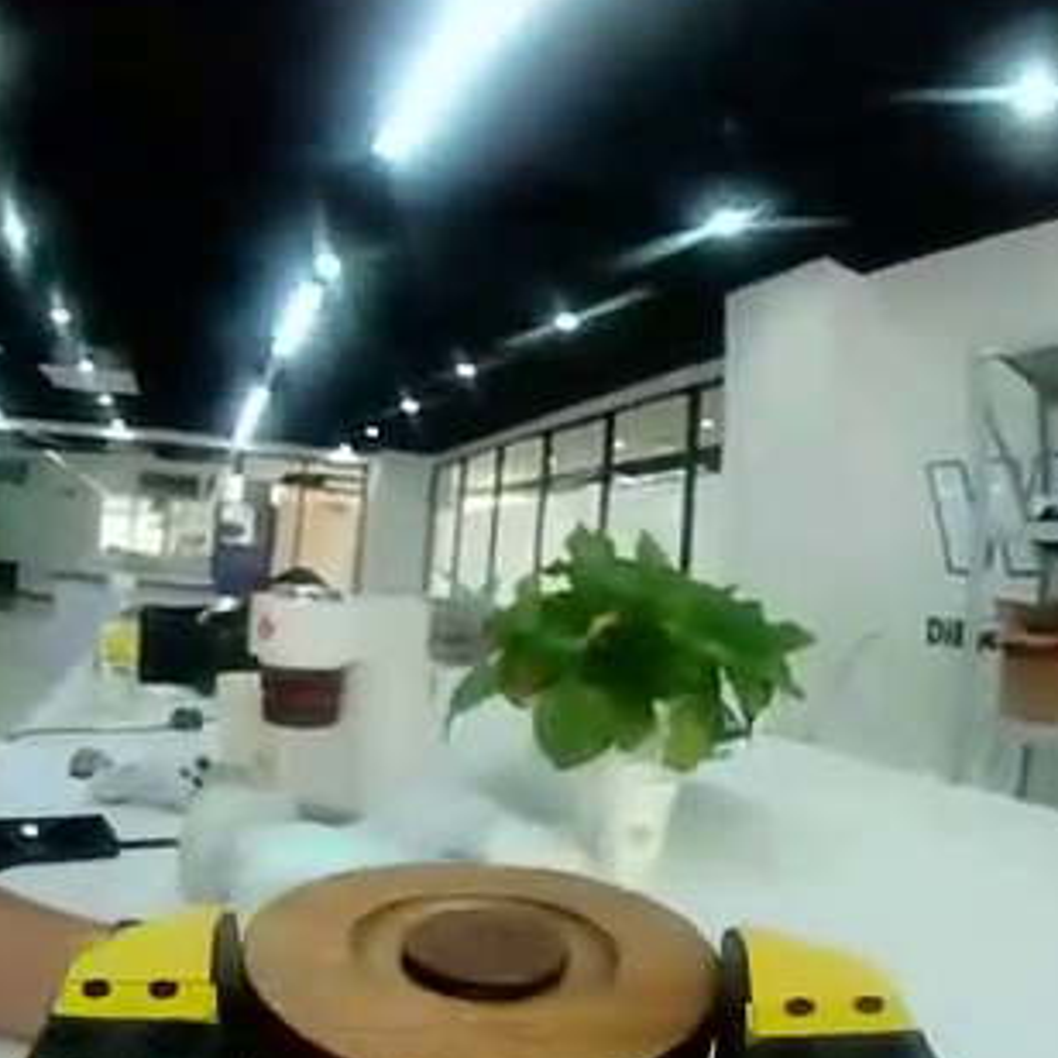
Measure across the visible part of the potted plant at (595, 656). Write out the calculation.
Real size ≈ 26.2 cm
Opposite edges: (519, 590), (709, 754)
Size in the image = √((709 − 519)² + (754 − 590)²) = 251 px
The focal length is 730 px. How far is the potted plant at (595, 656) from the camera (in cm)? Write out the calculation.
Depth = focal length × real size / size in the image = 730 × 26.2 / 251 = 76.2 cm
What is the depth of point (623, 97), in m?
2.32
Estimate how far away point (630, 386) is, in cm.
536.6
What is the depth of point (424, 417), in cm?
596.8
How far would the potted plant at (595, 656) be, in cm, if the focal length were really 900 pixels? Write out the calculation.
Depth = focal length × real size / size in the image = 900 × 26.2 / 251 = 93.9 cm
